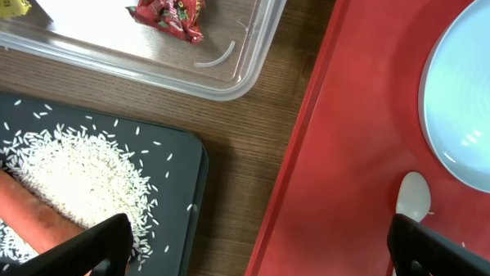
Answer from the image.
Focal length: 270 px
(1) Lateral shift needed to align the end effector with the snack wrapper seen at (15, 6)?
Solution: left by 17.9 centimetres
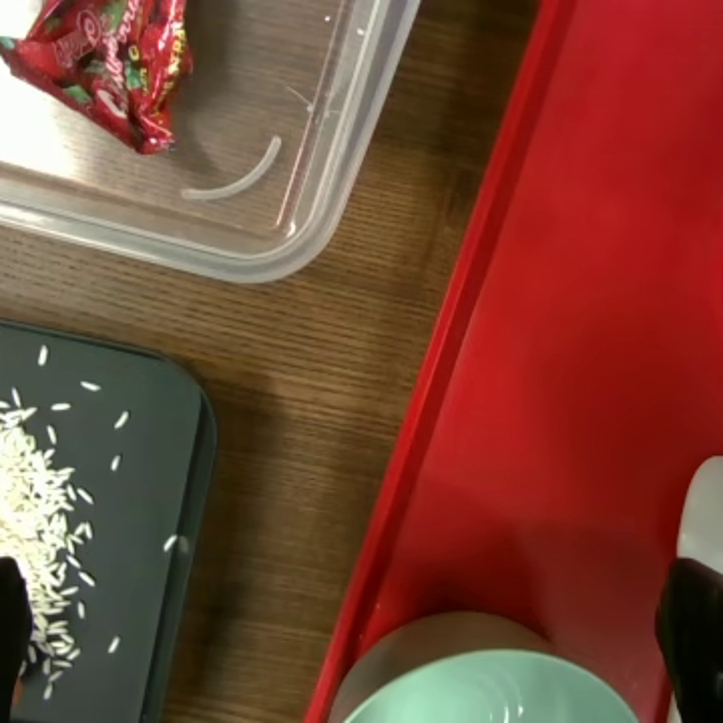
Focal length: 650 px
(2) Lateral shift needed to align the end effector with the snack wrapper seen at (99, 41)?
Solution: left by 6.9 centimetres
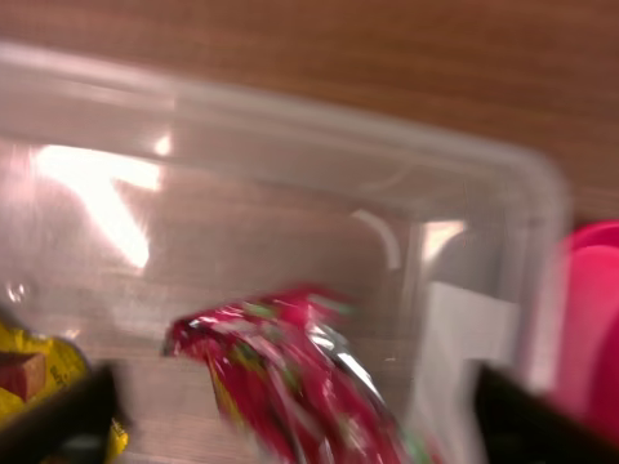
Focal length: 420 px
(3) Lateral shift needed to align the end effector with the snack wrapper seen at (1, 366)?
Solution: left by 13.5 centimetres
